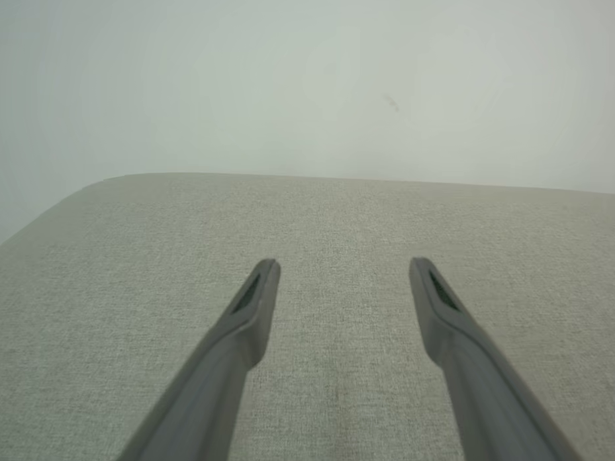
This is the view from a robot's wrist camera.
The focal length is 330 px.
Which of point (392, 77) and point (146, 269) is at the greater distance from the camera? Reply in plain English.
Point (392, 77).
Figure out whether point (422, 240) or point (489, 303) is nearer the camera. Reply in plain English.
Point (489, 303) sits closer.
what is distance between point (97, 423) and point (422, 240)
Give it in centimeters. Reply in plain English.
That's roughly 26.1 centimeters.
Which is the more faraway one, point (570, 411) or point (158, 147)? Reply in plain English.
Point (158, 147), by depth.
Point (97, 423) is how far from the camera, in centimeters? Reply in plain English.
Looks like 17.5 centimeters.
Point (158, 147) and point (146, 269): distance, in centimeters? Reply in plain English.
Somewhere around 41.3 centimeters.
